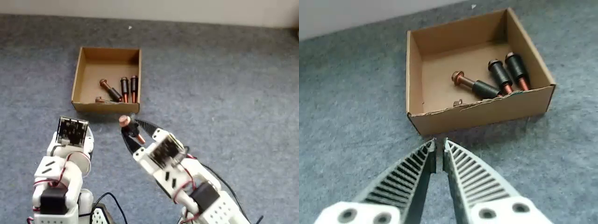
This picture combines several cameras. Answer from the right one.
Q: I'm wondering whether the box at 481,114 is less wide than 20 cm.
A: Yes
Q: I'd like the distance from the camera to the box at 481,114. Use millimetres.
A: Roughly 228 mm
